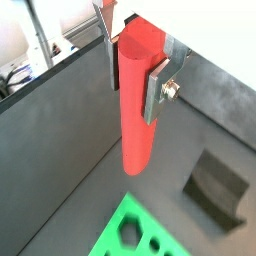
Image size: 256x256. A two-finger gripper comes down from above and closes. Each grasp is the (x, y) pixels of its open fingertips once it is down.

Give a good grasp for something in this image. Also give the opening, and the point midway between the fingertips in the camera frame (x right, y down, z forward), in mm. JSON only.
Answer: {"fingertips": [[203, 217], [216, 197]], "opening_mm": 55, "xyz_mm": [200, 138, 365]}

